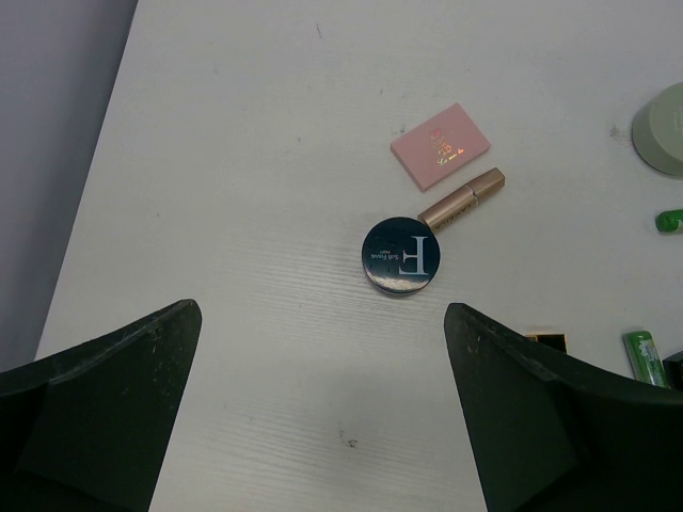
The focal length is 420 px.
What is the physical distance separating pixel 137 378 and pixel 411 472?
283 millimetres

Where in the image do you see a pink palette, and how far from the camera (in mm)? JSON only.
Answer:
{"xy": [441, 145], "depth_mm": 369}

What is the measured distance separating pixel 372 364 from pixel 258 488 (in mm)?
134

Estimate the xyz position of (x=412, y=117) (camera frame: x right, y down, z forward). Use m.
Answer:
(0.069, -0.133, 0.383)

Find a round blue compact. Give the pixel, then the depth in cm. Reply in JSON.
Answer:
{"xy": [400, 256], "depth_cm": 33.4}

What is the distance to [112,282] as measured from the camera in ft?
1.218

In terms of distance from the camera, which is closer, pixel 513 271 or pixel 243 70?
pixel 513 271

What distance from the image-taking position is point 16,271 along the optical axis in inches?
14.31

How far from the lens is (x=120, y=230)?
14.96 inches

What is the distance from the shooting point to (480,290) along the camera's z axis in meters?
0.350

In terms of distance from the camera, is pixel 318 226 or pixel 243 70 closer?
pixel 318 226

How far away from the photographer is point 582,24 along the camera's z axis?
390mm

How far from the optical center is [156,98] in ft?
1.322

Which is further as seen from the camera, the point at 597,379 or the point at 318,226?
the point at 318,226

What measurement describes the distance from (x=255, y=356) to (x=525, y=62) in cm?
36.4

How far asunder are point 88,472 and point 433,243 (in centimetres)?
28.8

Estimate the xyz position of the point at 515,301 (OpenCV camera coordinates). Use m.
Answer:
(0.149, 0.032, 0.346)

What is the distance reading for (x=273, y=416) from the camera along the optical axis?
341 millimetres

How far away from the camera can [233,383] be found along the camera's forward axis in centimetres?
34.8

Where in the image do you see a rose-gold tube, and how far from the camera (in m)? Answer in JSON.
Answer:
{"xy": [461, 198], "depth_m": 0.348}
